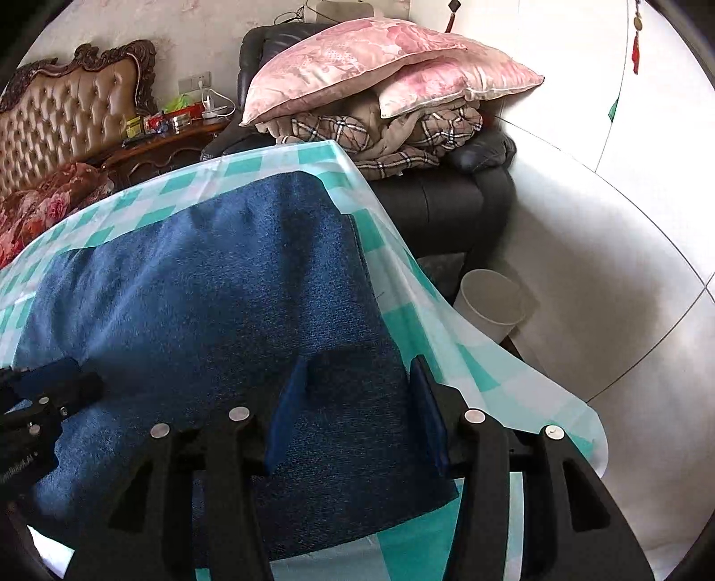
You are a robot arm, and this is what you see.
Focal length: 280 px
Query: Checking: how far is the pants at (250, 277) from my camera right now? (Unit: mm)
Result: 130 mm from the camera.
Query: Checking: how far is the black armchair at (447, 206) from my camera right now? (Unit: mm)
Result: 658 mm from the camera.
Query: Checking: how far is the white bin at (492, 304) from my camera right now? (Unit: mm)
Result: 795 mm from the camera.
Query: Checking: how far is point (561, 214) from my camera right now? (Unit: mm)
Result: 585 mm from the camera.
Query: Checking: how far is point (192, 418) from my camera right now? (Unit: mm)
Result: 93 mm from the camera.
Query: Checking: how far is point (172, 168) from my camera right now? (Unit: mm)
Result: 785 mm from the camera.
